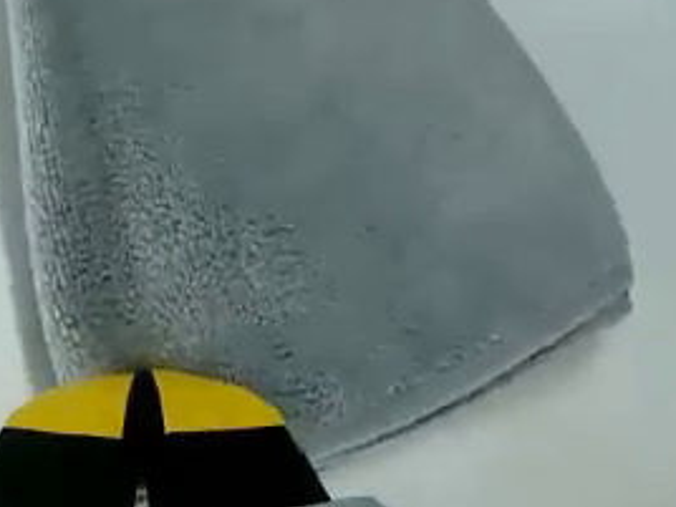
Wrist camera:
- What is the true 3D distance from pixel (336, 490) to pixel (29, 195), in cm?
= 10.9
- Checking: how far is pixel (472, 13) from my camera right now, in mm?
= 191
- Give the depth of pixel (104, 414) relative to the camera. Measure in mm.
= 87
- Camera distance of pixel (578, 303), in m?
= 0.156
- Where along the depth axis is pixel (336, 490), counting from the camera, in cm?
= 13.0
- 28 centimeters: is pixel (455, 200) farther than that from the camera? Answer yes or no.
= No
